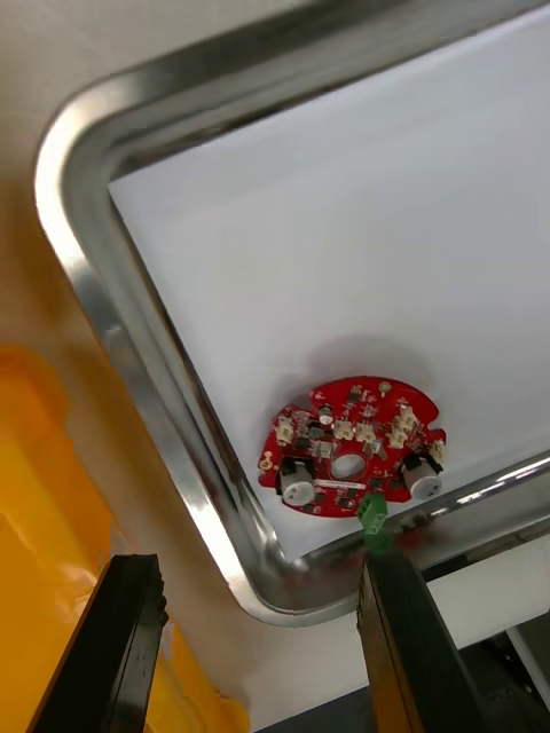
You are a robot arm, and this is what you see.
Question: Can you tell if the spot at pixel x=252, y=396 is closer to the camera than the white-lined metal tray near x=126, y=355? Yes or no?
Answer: No

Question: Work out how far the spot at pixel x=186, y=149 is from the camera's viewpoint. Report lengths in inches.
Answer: 7 inches

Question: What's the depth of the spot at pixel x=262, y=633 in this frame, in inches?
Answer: 10 inches

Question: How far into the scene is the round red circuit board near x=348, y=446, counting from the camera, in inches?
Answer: 9 inches

